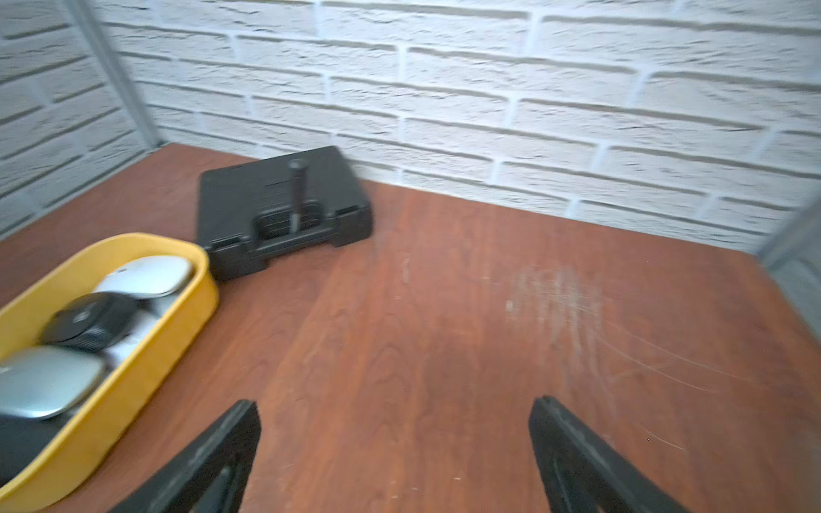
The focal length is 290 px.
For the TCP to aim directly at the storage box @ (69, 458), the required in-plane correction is 26.0 cm to the left and 15.1 cm down.
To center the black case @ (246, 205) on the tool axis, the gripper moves 21.5 cm to the left and 3.8 cm down.
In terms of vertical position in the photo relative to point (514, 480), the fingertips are further up.
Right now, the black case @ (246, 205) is 39.2 cm from the gripper tips.
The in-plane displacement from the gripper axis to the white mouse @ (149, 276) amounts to 28.9 cm to the left and 8.5 cm down.
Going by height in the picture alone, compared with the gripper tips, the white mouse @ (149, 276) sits higher.
